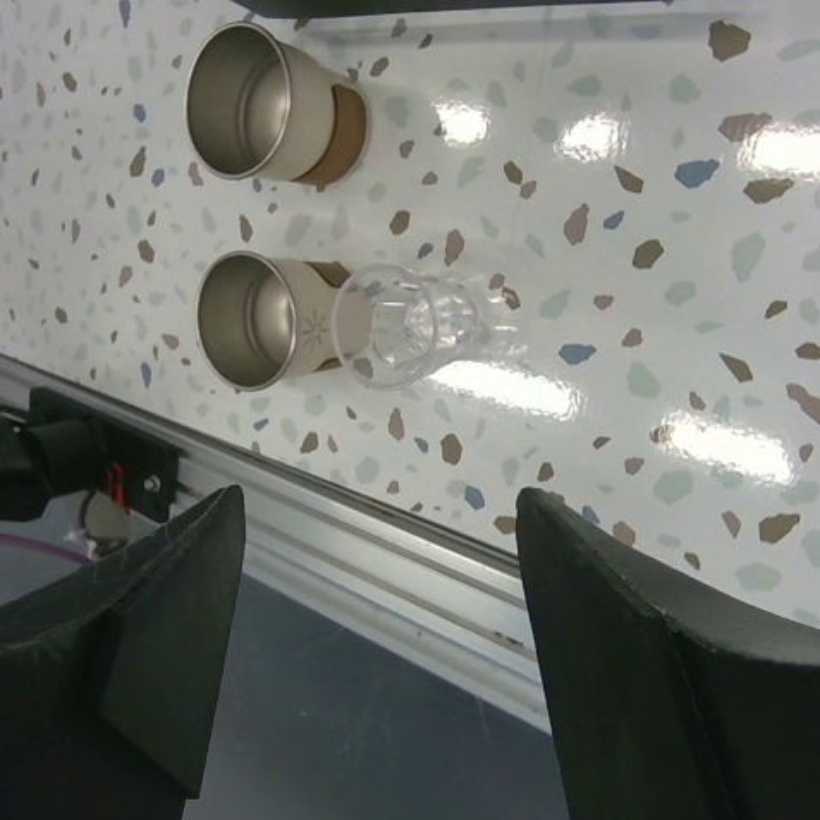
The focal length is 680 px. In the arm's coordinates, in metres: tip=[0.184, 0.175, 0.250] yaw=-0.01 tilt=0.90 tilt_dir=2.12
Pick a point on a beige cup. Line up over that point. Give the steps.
Beige cup: at (299, 133)
Spot straight below the gripper: (641, 399)
Gap right in the image ~ -0.162 m
Gap up in the image ~ 0.138 m
Image right, in the arm's axes = (cos(yaw), sin(yaw)) = (cos(-0.01), sin(-0.01)) = (1.000, -0.010)
Image up, in the arm's axes = (-sin(yaw), cos(yaw)) = (0.010, 1.000)
Move = gap right * image right + gap up * image up = -0.162 * (1.000, -0.010) + 0.138 * (0.010, 1.000) = (-0.161, 0.140) m
Target = tip + move = (0.184, 0.175) + (-0.161, 0.140) = (0.023, 0.315) m
Length of the move = sqrt((-0.161)**2 + 0.140**2) = 0.213 m
Lined up already (within 0.02 m)? 0.213 >= 0.02, so no
